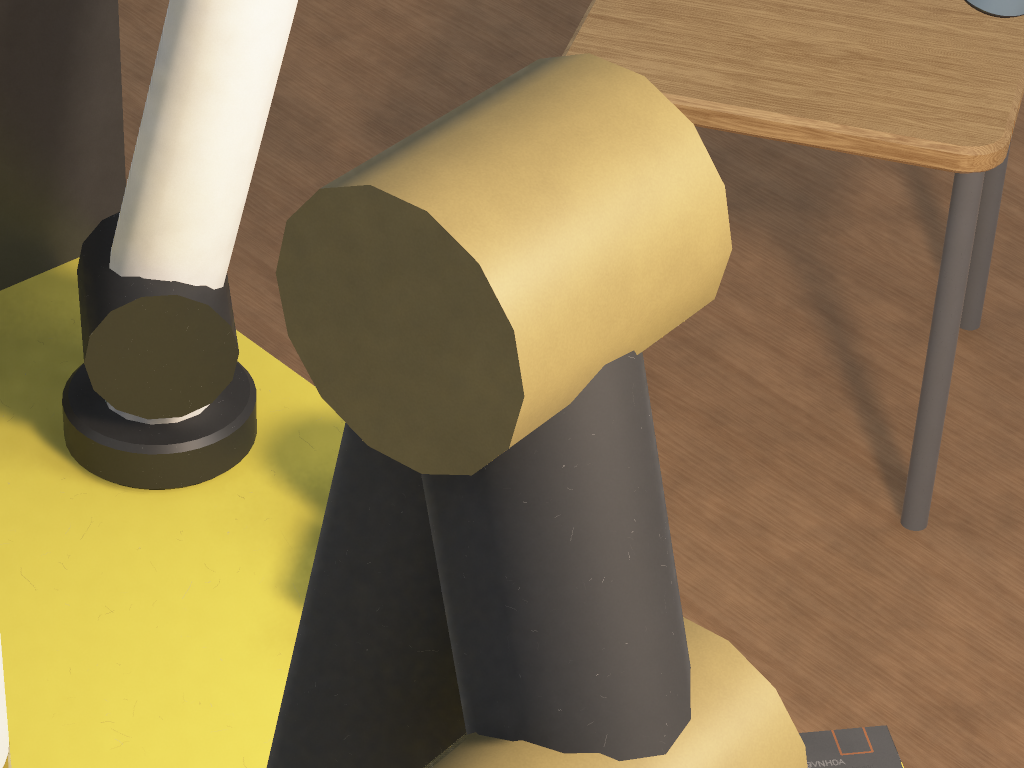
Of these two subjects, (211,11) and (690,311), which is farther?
(211,11)

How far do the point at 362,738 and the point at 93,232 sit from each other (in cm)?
89.7

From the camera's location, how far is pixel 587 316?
0.816m

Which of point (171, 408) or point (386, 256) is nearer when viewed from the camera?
point (386, 256)

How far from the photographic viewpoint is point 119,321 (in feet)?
5.660

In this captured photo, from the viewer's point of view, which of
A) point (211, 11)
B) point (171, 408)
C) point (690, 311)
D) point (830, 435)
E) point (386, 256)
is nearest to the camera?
point (386, 256)

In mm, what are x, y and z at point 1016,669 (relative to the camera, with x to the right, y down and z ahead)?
(490, 277, 2801)

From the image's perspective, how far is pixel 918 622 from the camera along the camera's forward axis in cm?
285.2

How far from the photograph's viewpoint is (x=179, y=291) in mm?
1725

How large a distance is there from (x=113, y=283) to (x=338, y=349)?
0.918 meters

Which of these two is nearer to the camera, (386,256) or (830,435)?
(386,256)

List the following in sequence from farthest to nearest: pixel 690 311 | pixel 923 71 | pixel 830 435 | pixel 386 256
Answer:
pixel 830 435
pixel 923 71
pixel 690 311
pixel 386 256

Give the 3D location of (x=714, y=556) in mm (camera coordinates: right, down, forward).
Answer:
(205, 175, 2921)

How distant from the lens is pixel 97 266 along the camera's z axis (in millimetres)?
1770

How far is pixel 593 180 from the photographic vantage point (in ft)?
2.702

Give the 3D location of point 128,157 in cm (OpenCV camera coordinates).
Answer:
(-46.4, -27.4, 348.9)

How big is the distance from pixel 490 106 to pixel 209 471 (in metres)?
0.980

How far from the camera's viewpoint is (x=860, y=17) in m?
2.894

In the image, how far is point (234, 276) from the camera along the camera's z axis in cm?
329.2

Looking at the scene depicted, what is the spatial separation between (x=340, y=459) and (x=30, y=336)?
1047 millimetres

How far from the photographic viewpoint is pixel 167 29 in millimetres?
1664

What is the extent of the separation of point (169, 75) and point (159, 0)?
7.158 feet

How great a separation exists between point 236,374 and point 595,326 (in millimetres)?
1038
